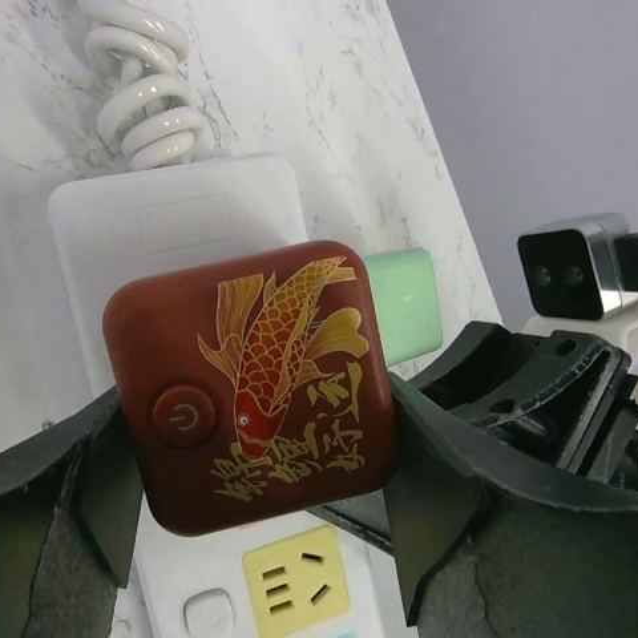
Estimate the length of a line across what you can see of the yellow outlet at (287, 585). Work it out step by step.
Physical size: about 3.4 cm
Opposite edges: (251, 598), (342, 568)
Size in pixels = sqrt((342 - 251)^2 + (598 - 568)^2) = 96 px
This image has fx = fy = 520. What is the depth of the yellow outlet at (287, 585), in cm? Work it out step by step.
Distance = focal length * physical size / size in pixels = 520 * 3.4 / 96 = 18.4 cm
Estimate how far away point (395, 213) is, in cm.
33.9
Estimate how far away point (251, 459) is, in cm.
11.1
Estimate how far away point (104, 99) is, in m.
0.194
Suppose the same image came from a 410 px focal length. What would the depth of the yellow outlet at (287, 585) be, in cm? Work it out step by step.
Distance = focal length * physical size / size in pixels = 410 * 3.4 / 96 = 14.5 cm
